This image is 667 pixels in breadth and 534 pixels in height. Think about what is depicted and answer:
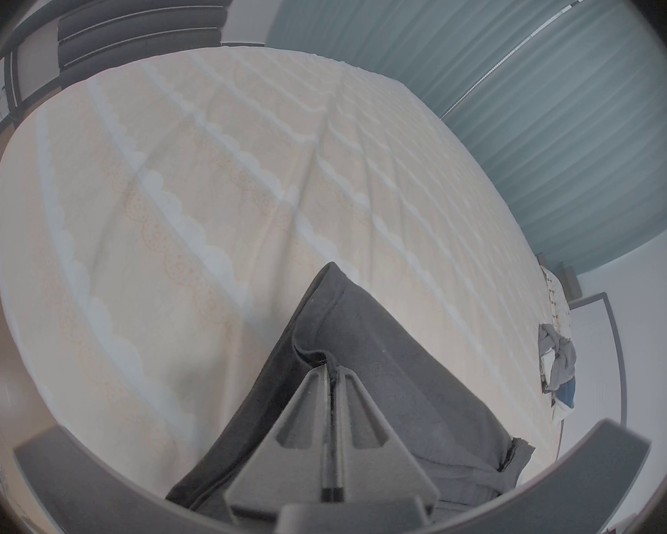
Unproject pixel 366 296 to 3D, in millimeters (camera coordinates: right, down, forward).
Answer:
(26, 24, 154)

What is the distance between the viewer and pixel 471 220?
14.81 inches

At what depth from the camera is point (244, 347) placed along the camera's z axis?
0.104 metres

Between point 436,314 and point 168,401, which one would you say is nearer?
point 168,401

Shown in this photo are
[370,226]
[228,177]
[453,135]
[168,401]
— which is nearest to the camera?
[168,401]

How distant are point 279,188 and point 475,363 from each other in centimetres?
30.6

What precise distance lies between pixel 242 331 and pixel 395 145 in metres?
0.372

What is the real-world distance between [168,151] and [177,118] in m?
0.054

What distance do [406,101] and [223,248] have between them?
2.803 ft

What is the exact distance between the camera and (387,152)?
0.286 metres

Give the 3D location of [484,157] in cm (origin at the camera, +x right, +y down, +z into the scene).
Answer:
(105.2, -75.8, 106.5)

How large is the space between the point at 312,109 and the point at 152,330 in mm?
313

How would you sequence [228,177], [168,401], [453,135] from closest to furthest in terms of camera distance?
[168,401]
[228,177]
[453,135]

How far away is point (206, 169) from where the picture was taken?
131mm

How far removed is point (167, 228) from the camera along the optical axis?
103mm

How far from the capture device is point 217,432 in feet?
0.257

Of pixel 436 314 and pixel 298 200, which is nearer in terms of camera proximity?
pixel 298 200

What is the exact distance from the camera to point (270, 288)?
0.125 m

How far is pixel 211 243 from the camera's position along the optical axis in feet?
0.379

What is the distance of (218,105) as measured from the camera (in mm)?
163

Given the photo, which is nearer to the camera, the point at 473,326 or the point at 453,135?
the point at 473,326

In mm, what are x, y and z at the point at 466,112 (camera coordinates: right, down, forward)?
(886, -1020, 950)

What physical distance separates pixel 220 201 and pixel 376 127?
1.046 feet
